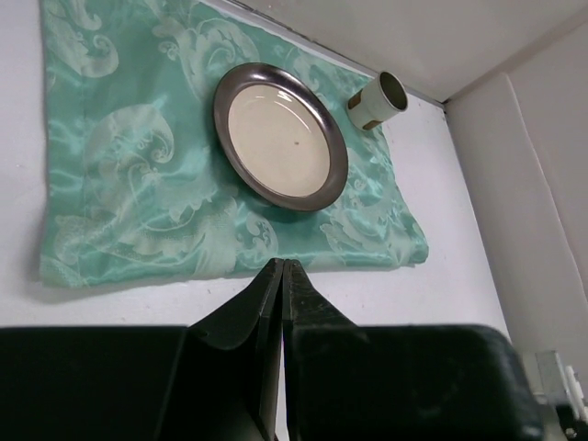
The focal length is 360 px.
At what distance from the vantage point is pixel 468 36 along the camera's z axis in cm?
73.8

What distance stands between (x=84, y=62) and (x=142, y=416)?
44.5cm

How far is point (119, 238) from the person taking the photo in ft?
1.086

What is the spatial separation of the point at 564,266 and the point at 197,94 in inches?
31.11

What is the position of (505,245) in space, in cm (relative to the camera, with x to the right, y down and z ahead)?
(49.1, 4.7, 83.7)

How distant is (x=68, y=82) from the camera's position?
35.7 cm

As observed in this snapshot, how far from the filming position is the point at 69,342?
0.033 m

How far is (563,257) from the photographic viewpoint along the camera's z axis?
74.9 cm

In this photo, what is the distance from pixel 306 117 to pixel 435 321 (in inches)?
16.23

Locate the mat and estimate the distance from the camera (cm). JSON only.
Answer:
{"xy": [138, 165], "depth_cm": 36.7}

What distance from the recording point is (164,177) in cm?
38.2

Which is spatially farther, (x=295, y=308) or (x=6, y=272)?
(x=6, y=272)

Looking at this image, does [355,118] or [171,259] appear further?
[355,118]

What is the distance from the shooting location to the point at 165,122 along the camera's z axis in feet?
1.311

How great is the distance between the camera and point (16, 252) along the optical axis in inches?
11.63

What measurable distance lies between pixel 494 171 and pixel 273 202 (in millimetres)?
670

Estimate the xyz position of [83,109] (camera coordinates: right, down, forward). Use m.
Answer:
(-0.214, -0.116, 0.356)

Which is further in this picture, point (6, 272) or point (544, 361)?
point (6, 272)
